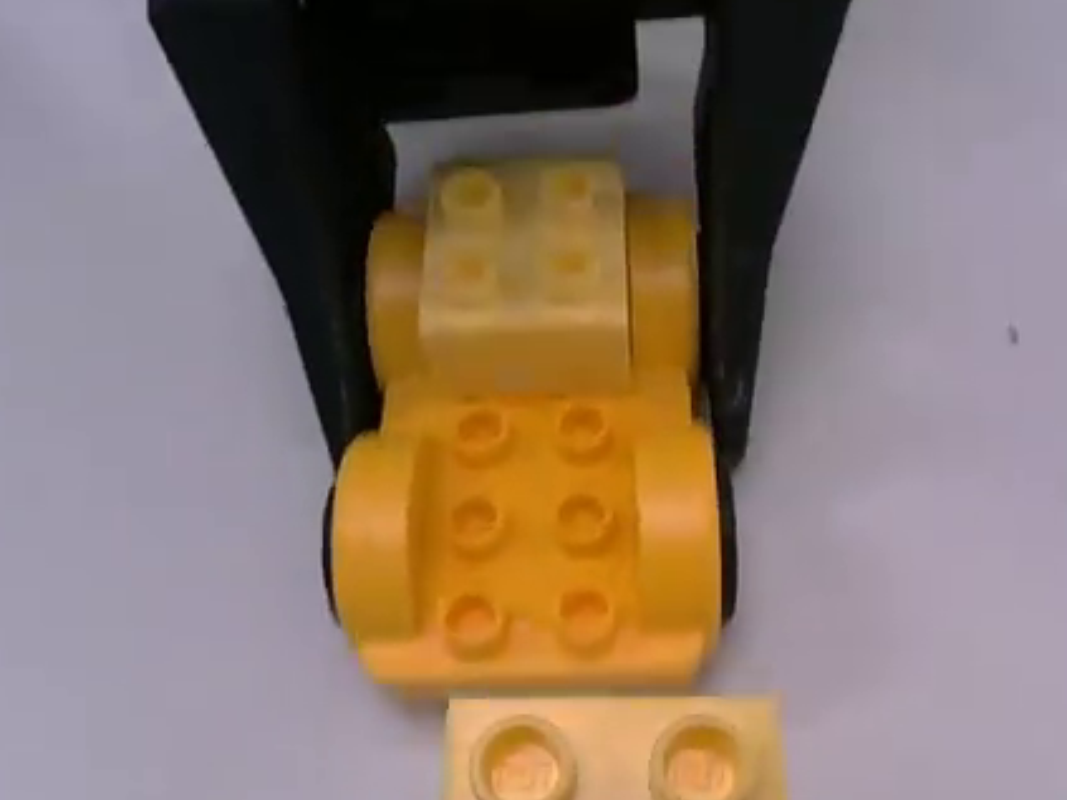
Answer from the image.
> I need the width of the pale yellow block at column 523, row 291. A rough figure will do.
3 cm
